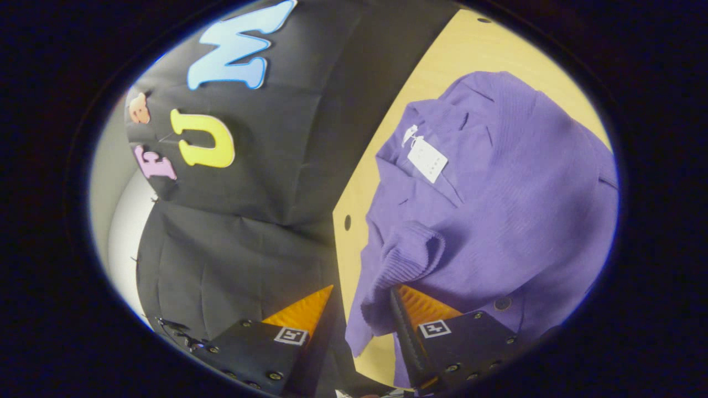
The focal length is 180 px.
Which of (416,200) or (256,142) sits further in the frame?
(256,142)

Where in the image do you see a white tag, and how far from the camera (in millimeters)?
(426, 161), 262 millimeters

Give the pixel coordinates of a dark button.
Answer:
[503, 303]

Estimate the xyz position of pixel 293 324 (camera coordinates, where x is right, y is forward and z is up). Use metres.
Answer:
(-0.033, 0.071, -0.074)

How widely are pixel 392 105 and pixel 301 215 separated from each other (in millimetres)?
676

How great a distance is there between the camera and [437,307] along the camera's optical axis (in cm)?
7.9

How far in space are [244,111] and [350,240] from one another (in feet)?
1.814

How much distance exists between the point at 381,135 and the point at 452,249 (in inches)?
15.88

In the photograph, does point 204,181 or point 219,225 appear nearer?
point 204,181

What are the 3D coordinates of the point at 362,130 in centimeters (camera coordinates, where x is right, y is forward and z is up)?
(2.3, 48.8, 24.7)

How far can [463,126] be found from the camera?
19.4 cm

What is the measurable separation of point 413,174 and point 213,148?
66.2cm

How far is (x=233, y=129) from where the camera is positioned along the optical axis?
42.7 centimetres

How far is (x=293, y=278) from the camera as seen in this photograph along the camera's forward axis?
2.654 feet

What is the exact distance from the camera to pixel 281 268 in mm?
814

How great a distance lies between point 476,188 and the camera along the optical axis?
168mm

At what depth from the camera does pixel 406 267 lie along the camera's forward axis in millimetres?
127

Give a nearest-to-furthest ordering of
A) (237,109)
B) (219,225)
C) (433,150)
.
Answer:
1. (433,150)
2. (237,109)
3. (219,225)

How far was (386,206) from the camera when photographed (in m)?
0.344
